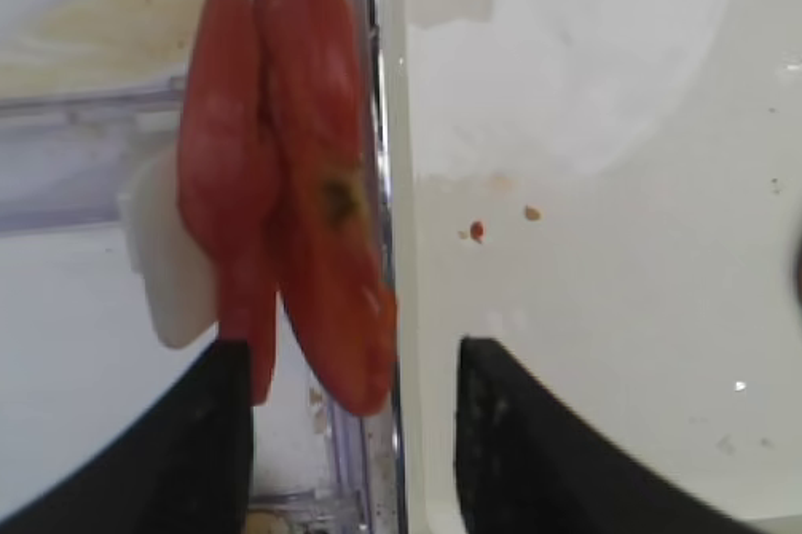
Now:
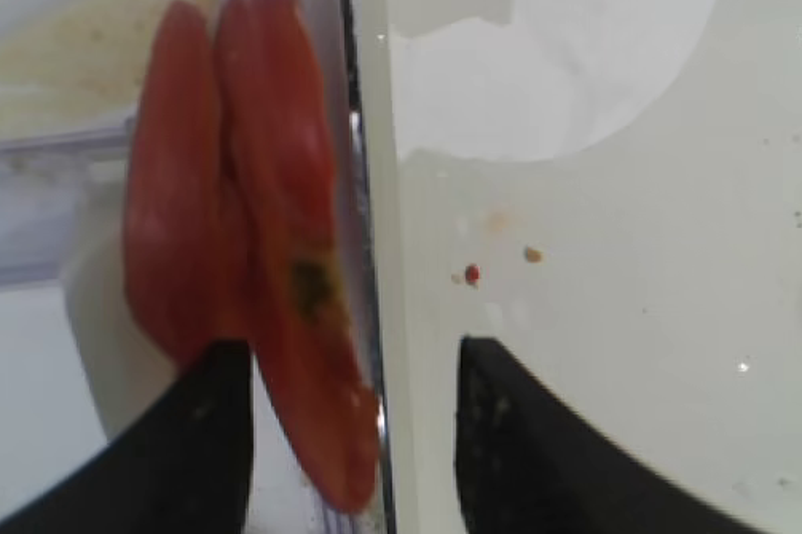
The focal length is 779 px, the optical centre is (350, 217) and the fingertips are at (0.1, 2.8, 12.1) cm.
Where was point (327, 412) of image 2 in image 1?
[350, 315]
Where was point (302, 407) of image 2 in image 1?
[326, 317]
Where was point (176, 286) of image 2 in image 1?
[221, 199]
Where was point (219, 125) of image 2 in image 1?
[258, 70]
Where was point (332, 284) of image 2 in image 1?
[357, 201]
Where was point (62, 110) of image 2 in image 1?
[113, 69]
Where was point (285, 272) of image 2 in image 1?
[315, 191]
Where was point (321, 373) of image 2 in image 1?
[345, 280]
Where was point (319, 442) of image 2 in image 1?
[341, 350]
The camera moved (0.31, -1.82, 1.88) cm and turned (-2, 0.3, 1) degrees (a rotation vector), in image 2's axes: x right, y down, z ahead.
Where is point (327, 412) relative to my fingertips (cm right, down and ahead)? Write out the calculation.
Match in image 1: (350, 315)
Lens distortion: small
Without the rotation = (350, 315) rotated by (2, -0.3, -1) degrees = (347, 288)
Disparity in y = 288 - 412 = -124 px
Pixels from centre = 288 - 217 = 71 px
Depth = (focal length * move down - pixels from centre * move ahead) / disparity = (779 * (-1.82) - 71 * 1.88) / (-124) = (-1417.78 - 133.48) / (-124) = -1551.26 / (-124) = 12.5 cm
Right of the camera = (x - centre x) * depth / focal length = (327 - 350) * 12.5 / 779 = -0.4 cm
Down from the camera = (y - centre y) * depth / focal length = (412 - 217) * 12.5 / 779 = 3.1 cm
From the fingertips = (right, down, depth) - fingertips = (-0.4, 3.1, 12.5) - (0.1, 2.8, 12.1) = (-0.5, 0.3, 0.4) cm
Would the fingertips close on that exact spot? yes
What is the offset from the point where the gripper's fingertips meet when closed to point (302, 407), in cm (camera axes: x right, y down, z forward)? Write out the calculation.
Match in image 1: (326, 317)
Lens distortion: small
Without the rotation = (326, 317) rotated by (2, -0.3, -1) degrees = (324, 290)
Disparity in y = 290 - 407 = -117 px
Pixels from centre = 290 - 217 = 73 px
Depth = (focal length * move down - pixels from centre * move ahead) / disparity = (779 * (-1.82) - 73 * 1.88) / (-117) = (-1417.78 - 137.24) / (-117) = -1555.02 / (-117) = 13.3 cm
Right of the camera = (x - centre x) * depth / focal length = (302 - 350) * 13.3 / 779 = -0.8 cm
Down from the camera = (y - centre y) * depth / focal length = (407 - 217) * 13.3 / 779 = 3.2 cm
From the fingertips = (right, down, depth) - fingertips = (-0.8, 3.2, 13.3) - (0.1, 2.8, 12.1) = (-0.9, 0.4, 1.2) cm
Would the fingertips close on that exact spot? maybe
